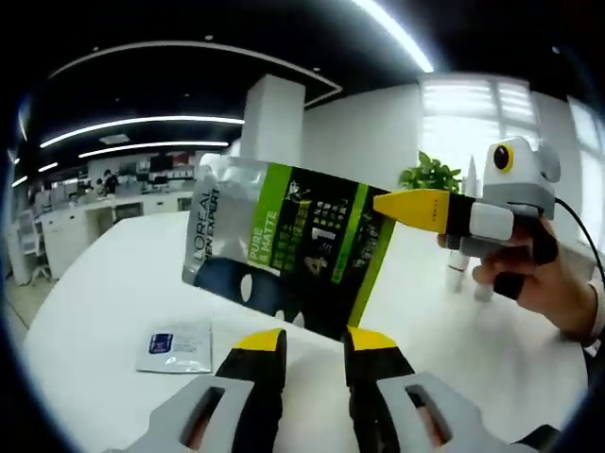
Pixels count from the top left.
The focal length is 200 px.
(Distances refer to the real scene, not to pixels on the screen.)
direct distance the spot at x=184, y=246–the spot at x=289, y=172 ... 0.31 m
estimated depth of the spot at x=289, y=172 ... 0.13 m
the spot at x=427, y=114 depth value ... 1.87 m
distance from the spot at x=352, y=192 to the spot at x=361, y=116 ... 3.20 m
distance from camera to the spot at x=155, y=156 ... 3.44 m
